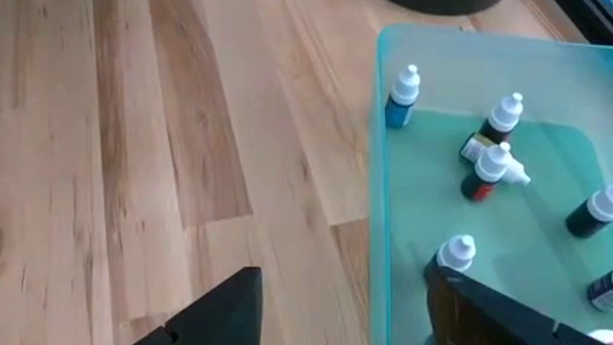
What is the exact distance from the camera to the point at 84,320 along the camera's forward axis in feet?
0.80

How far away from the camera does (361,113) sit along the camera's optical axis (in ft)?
1.12

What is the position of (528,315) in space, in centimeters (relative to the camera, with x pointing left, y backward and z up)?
(-3.7, -7.6, -2.4)

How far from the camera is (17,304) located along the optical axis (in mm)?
246

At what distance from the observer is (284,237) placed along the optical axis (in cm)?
28.2

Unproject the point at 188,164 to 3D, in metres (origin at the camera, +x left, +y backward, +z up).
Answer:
(0.077, -0.306, 0.005)

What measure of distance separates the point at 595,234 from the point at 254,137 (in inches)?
9.26

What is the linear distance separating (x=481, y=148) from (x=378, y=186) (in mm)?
72

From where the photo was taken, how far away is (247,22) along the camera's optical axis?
1.275ft

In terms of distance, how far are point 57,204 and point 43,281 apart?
50 mm

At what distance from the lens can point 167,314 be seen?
25.0 centimetres

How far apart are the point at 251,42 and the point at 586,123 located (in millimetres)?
258

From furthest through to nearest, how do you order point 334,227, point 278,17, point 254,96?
1. point 278,17
2. point 254,96
3. point 334,227

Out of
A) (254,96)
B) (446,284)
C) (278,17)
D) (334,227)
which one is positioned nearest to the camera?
(446,284)

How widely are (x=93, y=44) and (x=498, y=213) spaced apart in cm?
32.0

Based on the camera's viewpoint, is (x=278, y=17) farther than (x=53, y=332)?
Yes

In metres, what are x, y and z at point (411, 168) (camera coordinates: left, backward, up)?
(-0.072, -0.318, 0.002)

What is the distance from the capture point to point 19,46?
35.4 cm

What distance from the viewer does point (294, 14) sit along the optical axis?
1.306 feet

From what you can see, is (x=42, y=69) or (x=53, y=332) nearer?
(x=53, y=332)

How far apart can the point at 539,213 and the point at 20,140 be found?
1.138 feet

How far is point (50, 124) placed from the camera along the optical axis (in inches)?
12.42
